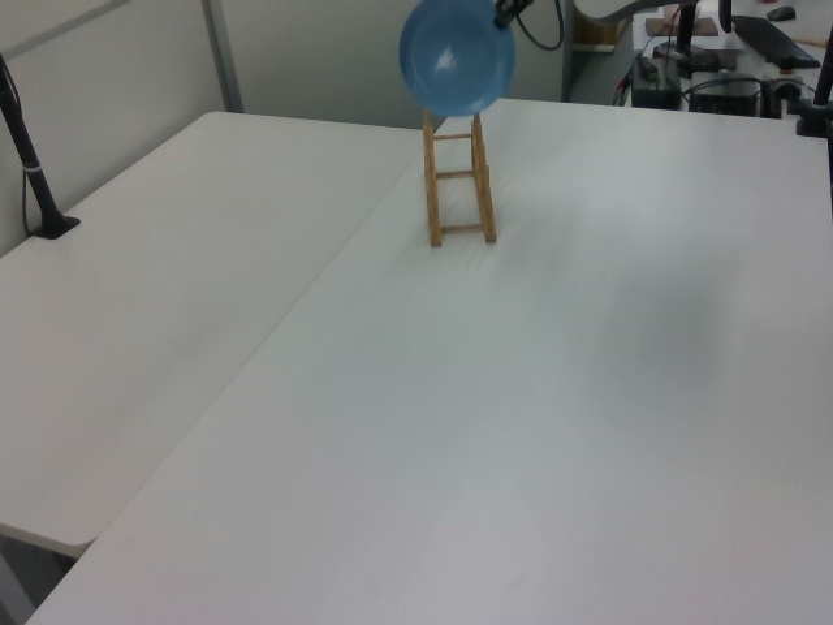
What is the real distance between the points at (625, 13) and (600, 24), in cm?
4.3
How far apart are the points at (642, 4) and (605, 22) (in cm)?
5.9
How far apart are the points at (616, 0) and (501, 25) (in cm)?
32.8
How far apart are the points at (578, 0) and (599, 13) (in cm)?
3.2
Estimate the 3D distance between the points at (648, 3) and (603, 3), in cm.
5.7
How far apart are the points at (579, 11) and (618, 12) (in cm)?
5.3
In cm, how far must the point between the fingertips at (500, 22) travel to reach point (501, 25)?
2.3
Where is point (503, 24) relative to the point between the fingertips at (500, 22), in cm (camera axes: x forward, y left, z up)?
-2.1, -0.2, -1.0
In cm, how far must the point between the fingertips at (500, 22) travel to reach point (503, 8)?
10.9
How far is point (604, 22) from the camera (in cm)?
103.8
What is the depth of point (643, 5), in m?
0.99
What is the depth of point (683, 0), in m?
0.96
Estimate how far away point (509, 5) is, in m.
1.21
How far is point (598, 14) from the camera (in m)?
1.02
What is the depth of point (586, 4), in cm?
102.0
